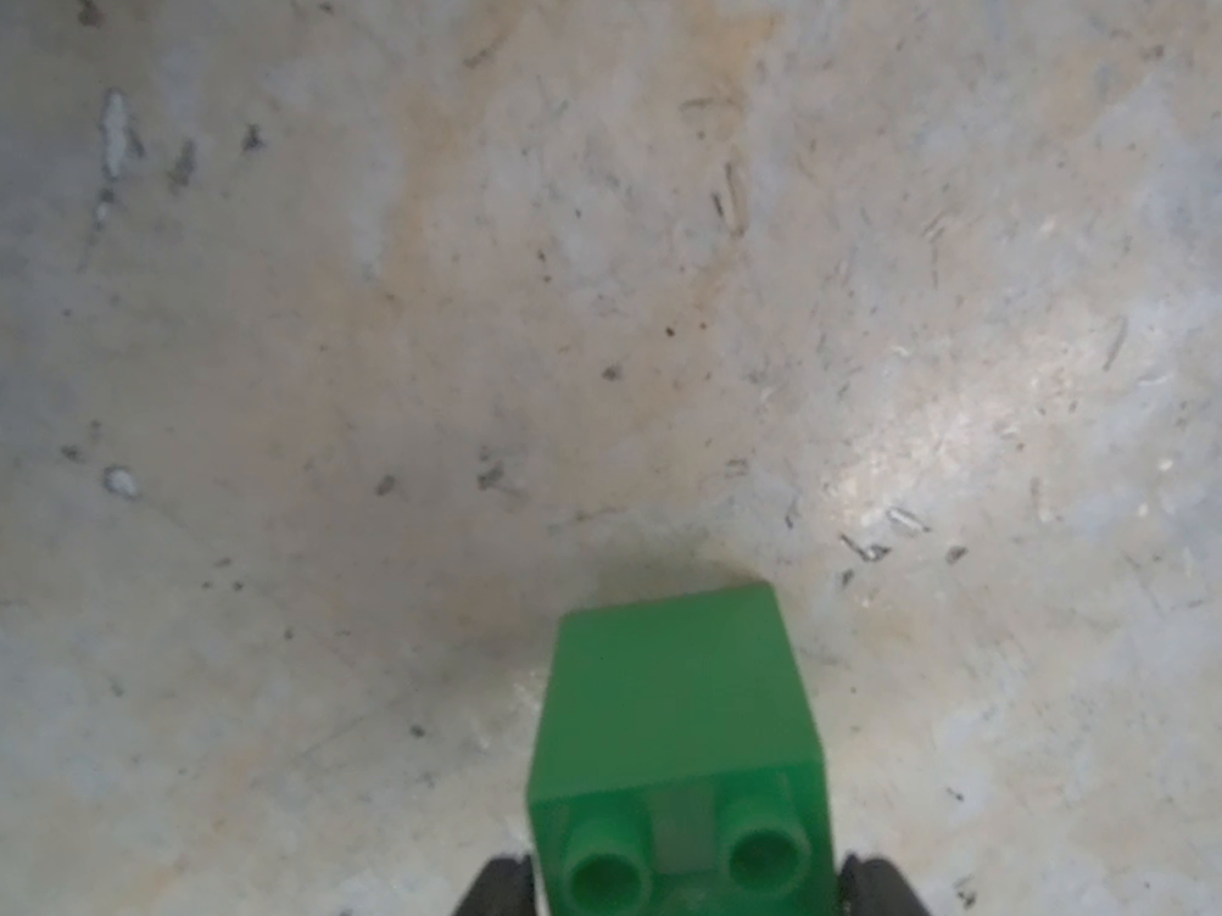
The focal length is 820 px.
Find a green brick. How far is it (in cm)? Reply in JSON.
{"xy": [681, 815], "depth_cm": 8.2}
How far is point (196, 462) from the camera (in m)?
0.108
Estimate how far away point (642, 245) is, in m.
0.103
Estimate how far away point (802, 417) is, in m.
0.110
